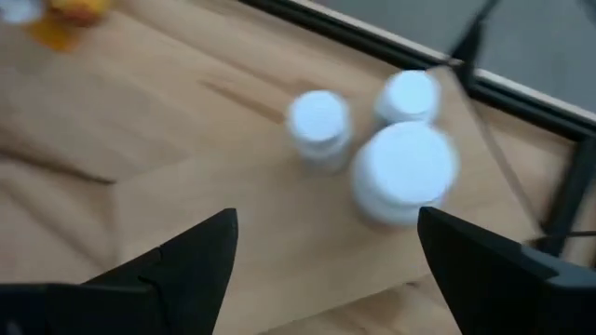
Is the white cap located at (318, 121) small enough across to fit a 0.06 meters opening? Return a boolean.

true

